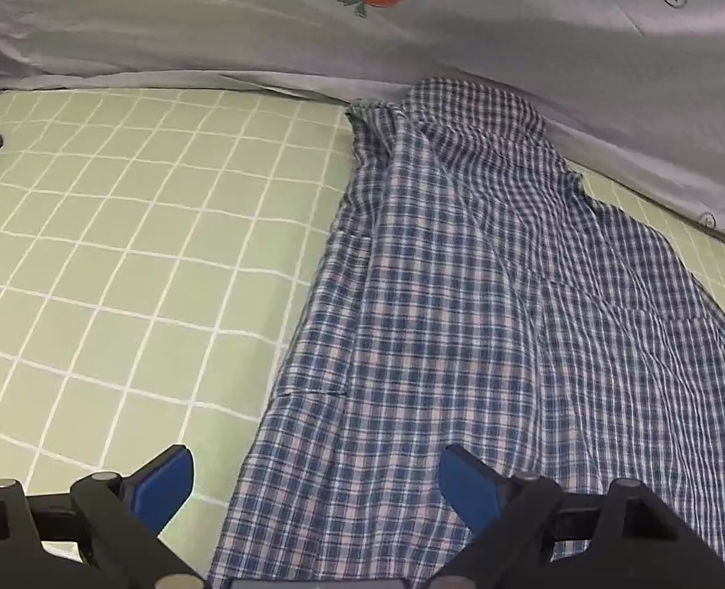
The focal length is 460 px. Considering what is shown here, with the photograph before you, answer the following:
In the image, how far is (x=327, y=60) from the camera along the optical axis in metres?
0.399

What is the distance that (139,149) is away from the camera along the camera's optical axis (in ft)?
1.117

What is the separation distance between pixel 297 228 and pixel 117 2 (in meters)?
0.305

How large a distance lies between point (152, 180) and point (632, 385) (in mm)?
373

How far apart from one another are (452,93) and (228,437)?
35.3cm

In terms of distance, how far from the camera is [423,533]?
181 millimetres

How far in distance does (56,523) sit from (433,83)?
0.436m

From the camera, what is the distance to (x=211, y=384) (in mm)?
231

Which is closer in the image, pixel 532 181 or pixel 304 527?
pixel 304 527

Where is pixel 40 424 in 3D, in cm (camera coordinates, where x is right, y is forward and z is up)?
(-16.9, 19.5, -6.6)

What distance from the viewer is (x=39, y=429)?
0.193m

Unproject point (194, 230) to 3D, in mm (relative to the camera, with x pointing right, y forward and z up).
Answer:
(-111, 295, 44)

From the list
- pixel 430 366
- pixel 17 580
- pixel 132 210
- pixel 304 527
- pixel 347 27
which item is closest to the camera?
pixel 17 580

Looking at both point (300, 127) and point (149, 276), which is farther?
point (300, 127)

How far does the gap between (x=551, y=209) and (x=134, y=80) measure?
416 mm

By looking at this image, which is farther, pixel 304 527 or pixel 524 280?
pixel 524 280

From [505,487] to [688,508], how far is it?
0.797ft

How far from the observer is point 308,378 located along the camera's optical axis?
0.756 ft

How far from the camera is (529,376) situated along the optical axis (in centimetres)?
22.9

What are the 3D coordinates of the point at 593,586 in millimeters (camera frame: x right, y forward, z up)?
(36, 53, -42)

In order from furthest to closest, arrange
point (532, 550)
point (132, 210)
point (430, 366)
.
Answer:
point (132, 210), point (430, 366), point (532, 550)

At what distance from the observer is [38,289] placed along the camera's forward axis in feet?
0.799

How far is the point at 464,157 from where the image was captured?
0.370 m
